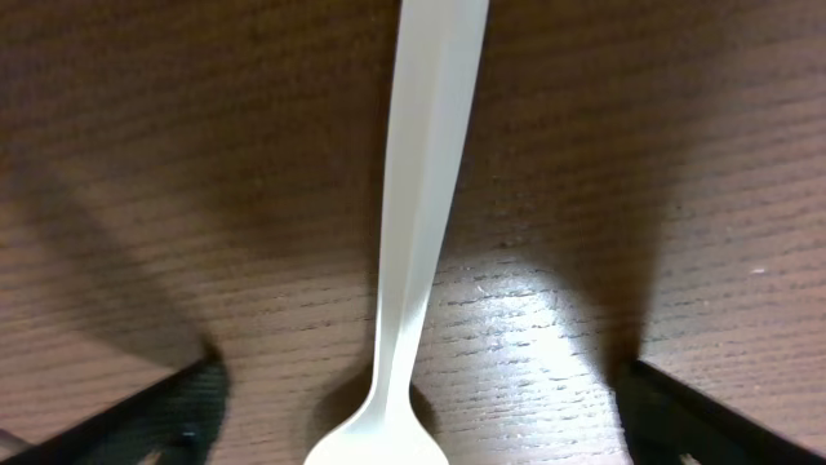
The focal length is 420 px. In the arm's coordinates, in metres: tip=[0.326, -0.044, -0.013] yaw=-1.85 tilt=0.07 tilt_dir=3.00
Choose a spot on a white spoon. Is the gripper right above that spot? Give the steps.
White spoon: at (382, 437)
Spot straight below the gripper: (412, 381)
Gap right in the image ≈ -0.007 m
Gap up in the image ≈ -0.012 m
Image right, in the arm's axes = (cos(yaw), sin(yaw)) = (cos(-1.85), sin(-1.85)) = (-0.276, -0.961)
Image up, in the arm's axes = (-sin(yaw), cos(yaw)) = (0.961, -0.276)
Move = gap right × image right + gap up × image up = -0.007 × (-0.276, -0.961) + (-0.012) × (0.961, -0.276) = (-0.010, 0.010) m
Goal = tip + move = (0.326, -0.044) + (-0.010, 0.010) = (0.316, -0.034) m
Distance to move = √((-0.010)² + 0.010²) = 0.014 m
Lined up (within 0.02 m)? 0.014 < 0.02, so yes
